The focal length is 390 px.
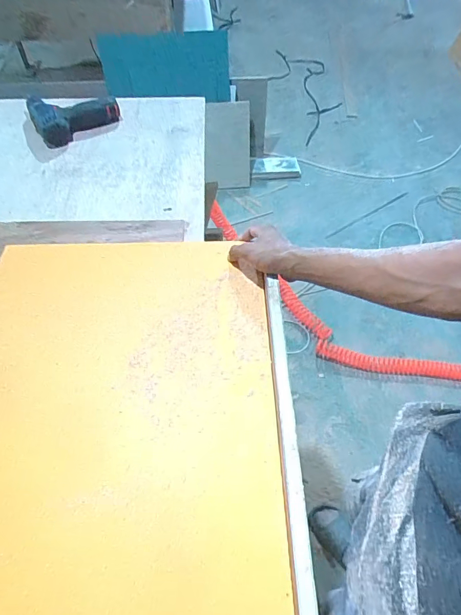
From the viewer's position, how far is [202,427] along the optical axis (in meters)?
0.485

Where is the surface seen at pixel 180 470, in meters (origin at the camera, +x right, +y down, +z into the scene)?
(-0.058, 0.188, 0.455)

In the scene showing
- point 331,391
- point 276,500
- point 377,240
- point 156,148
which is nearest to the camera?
point 276,500

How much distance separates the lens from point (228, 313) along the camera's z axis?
0.587 meters

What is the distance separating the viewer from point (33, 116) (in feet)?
2.947

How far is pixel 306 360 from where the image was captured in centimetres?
145.9

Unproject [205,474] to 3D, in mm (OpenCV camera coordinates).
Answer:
(-29, 192, 453)

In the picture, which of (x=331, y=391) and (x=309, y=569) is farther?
(x=331, y=391)

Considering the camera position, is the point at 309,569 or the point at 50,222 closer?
the point at 309,569

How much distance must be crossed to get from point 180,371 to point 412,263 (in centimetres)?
31.4

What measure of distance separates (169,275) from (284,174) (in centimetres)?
162.7

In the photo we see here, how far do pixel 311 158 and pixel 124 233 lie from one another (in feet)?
5.524

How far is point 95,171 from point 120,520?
0.684 m

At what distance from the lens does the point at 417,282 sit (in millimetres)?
423

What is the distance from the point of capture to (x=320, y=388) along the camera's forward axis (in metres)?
1.390

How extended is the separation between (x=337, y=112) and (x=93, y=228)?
7.002ft

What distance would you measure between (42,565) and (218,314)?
0.356 m

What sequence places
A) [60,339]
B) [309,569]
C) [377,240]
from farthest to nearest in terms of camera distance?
[377,240] → [60,339] → [309,569]

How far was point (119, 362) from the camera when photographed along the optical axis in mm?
537

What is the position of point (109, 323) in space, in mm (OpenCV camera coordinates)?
(-176, 24, 575)

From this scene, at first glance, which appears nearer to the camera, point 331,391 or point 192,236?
point 192,236

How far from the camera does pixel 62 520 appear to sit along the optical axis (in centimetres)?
42.6

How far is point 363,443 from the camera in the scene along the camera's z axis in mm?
1289
